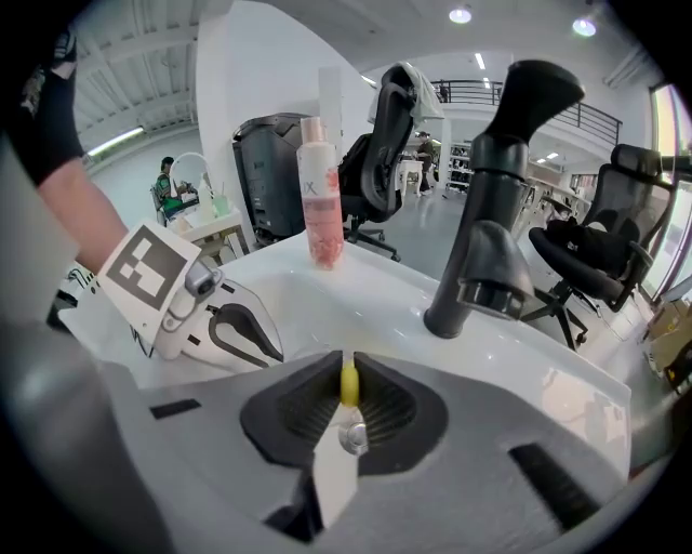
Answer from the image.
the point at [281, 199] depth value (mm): 1096
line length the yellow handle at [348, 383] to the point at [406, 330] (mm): 102
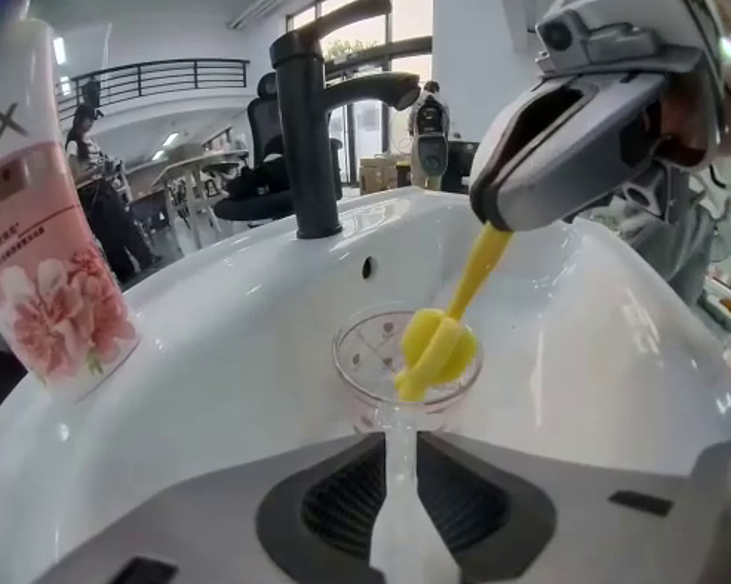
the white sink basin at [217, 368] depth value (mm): 104
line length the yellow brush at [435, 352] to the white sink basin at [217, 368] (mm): 114
